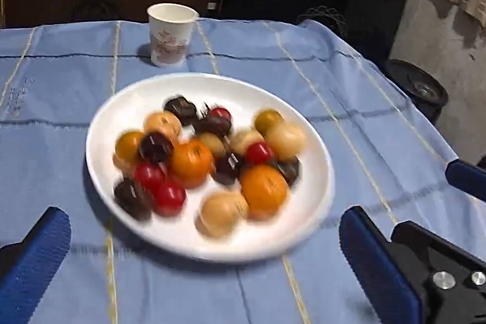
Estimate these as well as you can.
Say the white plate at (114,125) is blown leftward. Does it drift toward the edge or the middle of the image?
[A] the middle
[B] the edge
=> B
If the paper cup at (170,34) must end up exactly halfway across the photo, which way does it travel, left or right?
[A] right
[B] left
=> A
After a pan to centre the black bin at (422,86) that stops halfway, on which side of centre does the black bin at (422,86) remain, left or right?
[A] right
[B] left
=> A
